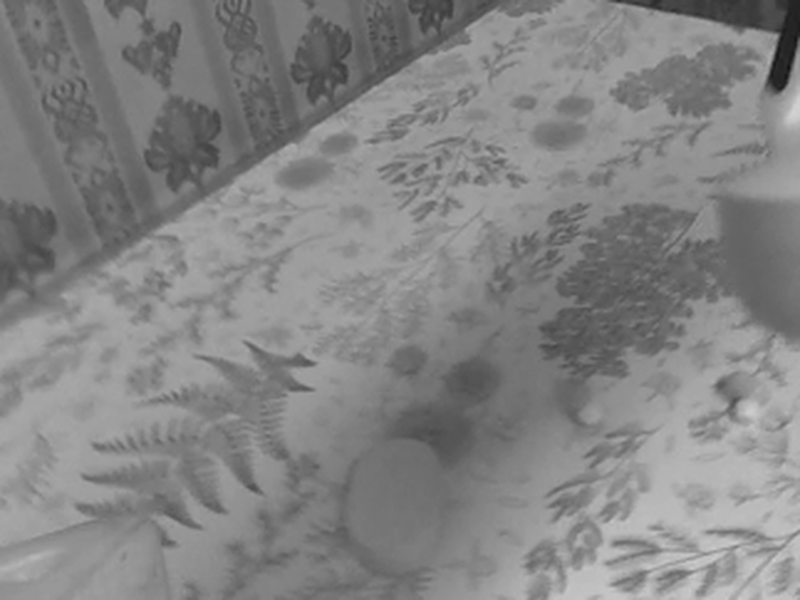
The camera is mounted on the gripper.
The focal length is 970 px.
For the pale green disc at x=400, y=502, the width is 2 in.
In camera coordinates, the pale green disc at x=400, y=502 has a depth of 17 in.
